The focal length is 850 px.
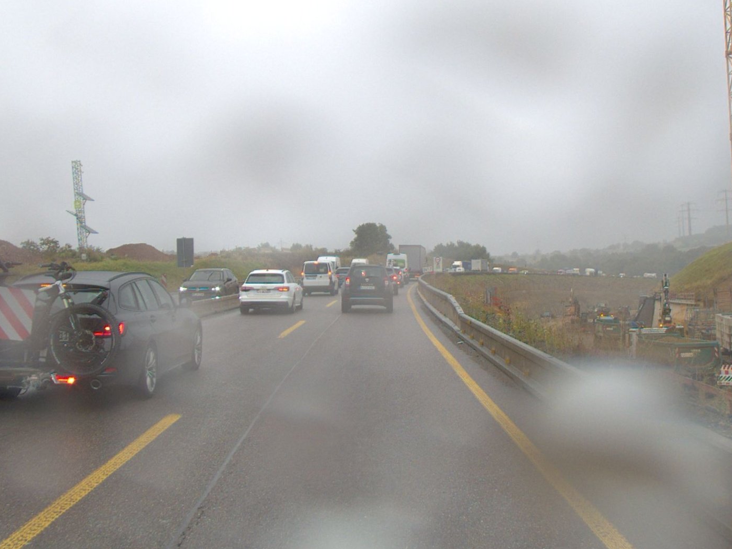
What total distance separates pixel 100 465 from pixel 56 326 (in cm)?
132

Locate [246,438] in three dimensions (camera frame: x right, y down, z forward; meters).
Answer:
(-1.10, 1.44, 7.87)

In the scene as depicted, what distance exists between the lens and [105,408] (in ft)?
28.0

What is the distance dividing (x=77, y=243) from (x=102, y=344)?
979mm

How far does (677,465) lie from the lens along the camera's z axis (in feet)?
20.8

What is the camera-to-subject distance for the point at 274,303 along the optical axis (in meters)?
26.9

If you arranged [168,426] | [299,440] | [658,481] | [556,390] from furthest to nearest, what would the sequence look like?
1. [556,390]
2. [168,426]
3. [299,440]
4. [658,481]

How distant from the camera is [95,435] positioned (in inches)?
323

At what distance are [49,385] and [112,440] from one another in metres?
0.77

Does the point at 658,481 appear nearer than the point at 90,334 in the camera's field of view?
Yes

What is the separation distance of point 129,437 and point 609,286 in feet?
16.0

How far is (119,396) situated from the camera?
8.54 metres

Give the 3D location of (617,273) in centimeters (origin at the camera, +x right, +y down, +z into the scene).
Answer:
(237, -1, 800)

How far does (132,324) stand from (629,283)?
4.90 meters

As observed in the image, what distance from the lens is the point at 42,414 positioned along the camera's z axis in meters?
8.02

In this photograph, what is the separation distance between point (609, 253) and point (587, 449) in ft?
5.76

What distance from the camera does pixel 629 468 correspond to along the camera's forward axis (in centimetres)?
643

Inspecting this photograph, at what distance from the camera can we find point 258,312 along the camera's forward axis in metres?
27.1

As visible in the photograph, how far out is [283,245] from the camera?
89.1 ft

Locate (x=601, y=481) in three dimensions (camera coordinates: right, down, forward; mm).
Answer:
(1788, 1493, 6424)

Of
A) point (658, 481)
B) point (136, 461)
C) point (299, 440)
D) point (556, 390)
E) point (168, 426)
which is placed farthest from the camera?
point (556, 390)

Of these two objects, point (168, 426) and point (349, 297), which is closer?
point (168, 426)

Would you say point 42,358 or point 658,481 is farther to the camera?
point 42,358
